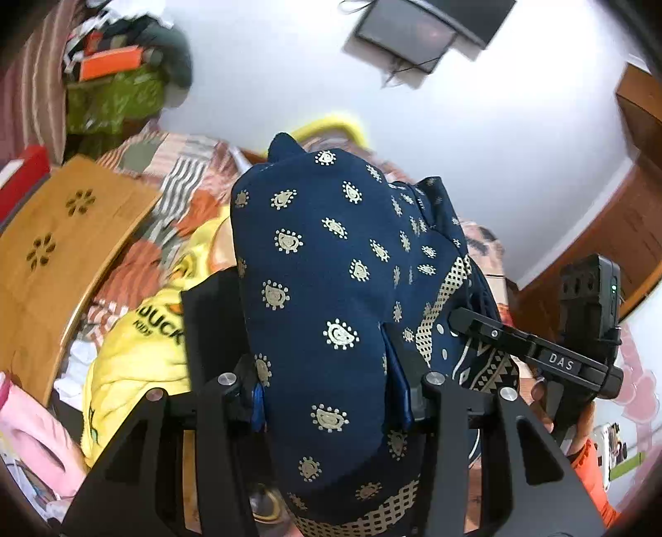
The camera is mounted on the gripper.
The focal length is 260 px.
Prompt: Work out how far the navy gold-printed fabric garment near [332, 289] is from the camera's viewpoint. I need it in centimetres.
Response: 8.9cm

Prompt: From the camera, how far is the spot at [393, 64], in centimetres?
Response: 88.0cm

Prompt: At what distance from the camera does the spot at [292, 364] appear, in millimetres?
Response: 82mm

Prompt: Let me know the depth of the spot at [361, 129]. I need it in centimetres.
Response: 115.7cm

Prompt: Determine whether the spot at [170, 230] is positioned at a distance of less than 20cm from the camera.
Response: no

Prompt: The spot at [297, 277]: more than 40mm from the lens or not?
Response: yes

